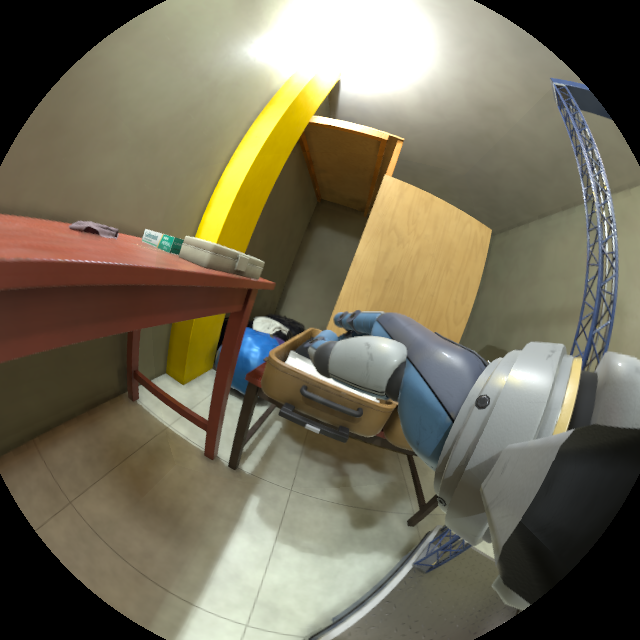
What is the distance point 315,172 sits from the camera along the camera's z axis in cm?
198.0

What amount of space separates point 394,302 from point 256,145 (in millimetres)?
1172

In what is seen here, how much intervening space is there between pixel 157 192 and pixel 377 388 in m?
0.969

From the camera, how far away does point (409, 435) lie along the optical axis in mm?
60

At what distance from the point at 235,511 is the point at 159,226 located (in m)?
1.127

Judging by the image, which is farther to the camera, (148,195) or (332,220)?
(332,220)

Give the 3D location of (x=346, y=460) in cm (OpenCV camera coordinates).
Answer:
(14.0, 74.4, 95.8)

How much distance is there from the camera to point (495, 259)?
2.323 meters

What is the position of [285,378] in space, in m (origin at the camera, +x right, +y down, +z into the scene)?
(-0.081, 0.138, 0.487)

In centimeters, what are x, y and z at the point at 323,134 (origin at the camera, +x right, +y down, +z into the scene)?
(2.8, -149.1, 126.4)

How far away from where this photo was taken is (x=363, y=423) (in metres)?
0.464

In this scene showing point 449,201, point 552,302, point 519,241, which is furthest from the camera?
point 449,201

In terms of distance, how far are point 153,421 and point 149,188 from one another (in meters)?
0.963

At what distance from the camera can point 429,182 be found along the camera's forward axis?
2.155 meters

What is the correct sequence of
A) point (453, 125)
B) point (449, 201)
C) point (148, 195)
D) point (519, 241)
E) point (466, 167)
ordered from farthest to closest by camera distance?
point (449, 201), point (519, 241), point (466, 167), point (453, 125), point (148, 195)

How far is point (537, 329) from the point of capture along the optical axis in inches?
52.03

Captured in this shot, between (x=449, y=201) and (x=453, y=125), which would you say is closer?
(x=453, y=125)

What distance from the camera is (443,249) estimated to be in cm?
111.7

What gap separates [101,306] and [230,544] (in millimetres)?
724

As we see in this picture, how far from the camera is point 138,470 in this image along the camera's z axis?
419 millimetres

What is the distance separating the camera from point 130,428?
0.556m

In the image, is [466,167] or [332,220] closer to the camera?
[466,167]

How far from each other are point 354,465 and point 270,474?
45.9 centimetres
